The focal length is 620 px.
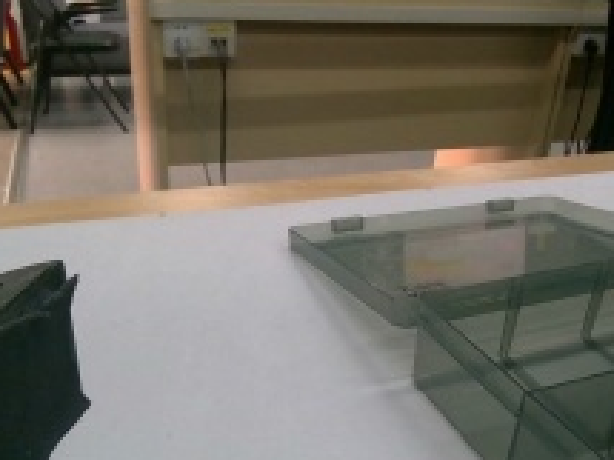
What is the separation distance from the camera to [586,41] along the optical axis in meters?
1.77

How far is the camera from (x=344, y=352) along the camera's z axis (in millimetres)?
282

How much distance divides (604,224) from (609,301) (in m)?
0.15

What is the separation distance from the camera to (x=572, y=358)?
28.1 cm

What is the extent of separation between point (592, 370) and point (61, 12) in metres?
3.25

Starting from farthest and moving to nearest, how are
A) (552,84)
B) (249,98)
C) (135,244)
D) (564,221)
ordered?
(552,84), (249,98), (564,221), (135,244)

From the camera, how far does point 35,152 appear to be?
9.374ft

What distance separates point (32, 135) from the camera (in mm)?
3119

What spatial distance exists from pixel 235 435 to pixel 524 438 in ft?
0.34

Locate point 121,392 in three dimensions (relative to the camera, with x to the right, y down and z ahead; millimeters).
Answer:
(-76, 67, 251)

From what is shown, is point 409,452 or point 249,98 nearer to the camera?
point 409,452

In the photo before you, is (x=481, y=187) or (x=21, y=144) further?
(x=21, y=144)

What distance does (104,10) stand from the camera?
3.06 metres

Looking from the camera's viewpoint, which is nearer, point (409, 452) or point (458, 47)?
point (409, 452)

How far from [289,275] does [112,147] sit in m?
2.76

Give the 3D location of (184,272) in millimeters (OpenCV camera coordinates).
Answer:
(-69, 25, 350)

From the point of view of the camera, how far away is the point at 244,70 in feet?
5.20

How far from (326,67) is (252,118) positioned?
0.23 m

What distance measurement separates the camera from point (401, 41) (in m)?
1.66

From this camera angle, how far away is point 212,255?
1.216ft

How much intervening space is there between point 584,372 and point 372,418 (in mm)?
104

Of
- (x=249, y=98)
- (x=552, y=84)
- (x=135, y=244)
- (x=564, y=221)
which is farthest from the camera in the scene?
(x=552, y=84)

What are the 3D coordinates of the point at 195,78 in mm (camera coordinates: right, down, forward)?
(-275, -372, 1566)
